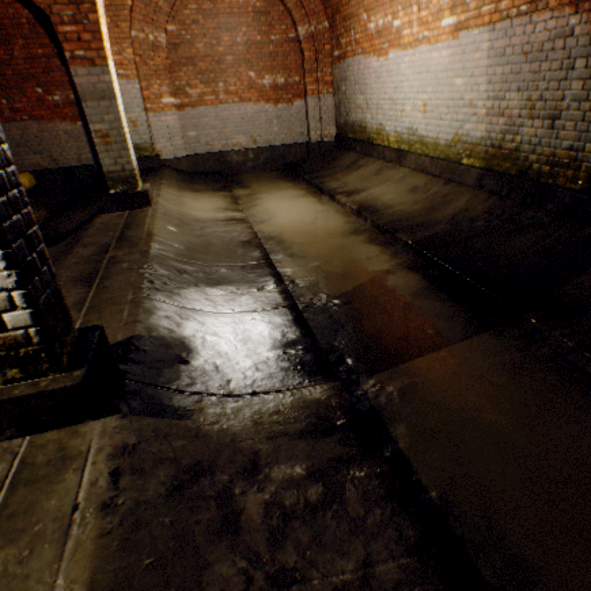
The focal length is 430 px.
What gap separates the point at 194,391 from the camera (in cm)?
264

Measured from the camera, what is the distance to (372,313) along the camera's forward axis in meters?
3.94

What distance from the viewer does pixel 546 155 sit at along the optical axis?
4771 mm

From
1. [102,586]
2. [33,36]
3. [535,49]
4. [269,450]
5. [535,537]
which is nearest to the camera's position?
[102,586]

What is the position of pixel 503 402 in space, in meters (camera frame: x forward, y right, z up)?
(2.65, 1.33, -0.69)

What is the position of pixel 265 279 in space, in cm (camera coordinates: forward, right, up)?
(458, -30, 15)

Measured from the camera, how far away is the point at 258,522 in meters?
1.85

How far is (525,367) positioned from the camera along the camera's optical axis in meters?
2.95

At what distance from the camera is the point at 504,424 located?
2475 mm

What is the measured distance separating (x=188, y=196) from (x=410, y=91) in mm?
4324

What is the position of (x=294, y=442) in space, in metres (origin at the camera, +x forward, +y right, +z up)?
(2.34, 0.00, -0.81)

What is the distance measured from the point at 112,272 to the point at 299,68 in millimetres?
9104

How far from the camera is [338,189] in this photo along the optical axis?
326 inches

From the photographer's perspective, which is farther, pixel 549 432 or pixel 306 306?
pixel 306 306

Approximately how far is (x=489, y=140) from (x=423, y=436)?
15.3ft

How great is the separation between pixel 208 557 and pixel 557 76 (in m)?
5.29

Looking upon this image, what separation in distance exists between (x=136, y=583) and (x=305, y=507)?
29.6 inches

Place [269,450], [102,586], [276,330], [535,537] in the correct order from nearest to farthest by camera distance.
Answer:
1. [102,586]
2. [535,537]
3. [269,450]
4. [276,330]

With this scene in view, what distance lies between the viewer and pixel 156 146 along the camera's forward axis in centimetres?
1082

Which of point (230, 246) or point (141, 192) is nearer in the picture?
point (230, 246)

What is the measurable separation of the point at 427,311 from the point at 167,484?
270cm

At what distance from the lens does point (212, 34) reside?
1060 cm

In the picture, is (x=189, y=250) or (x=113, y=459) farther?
(x=189, y=250)
